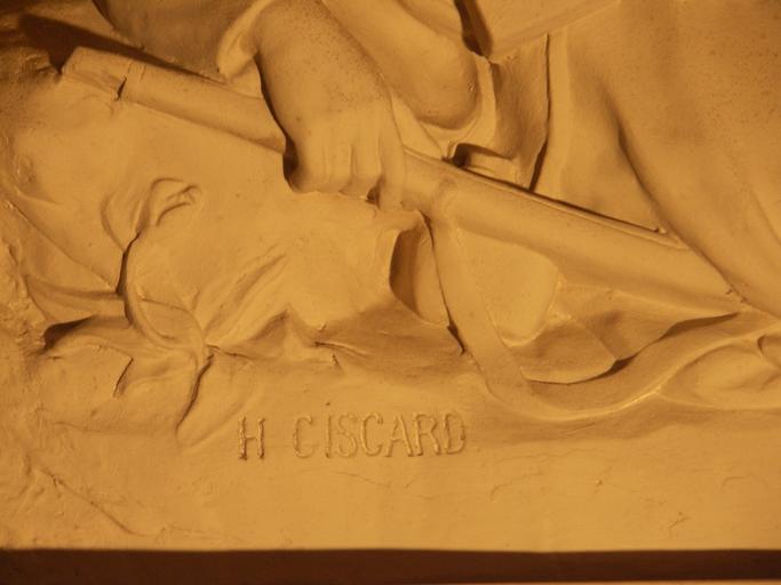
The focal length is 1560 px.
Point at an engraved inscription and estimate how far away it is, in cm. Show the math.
Pixel: (365, 434)
Edges: (239, 437), (465, 432)
Apparent size = √((465 − 239)² + (437 − 432)²) = 226 px
Actual size ≈ 9.0 cm
Distance from the camera = focal length × actual size / apparent size = 1560 × 9.0 / 226 = 62.1 cm
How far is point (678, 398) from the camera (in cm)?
62.5
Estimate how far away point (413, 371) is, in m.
0.63
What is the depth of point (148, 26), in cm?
62.5
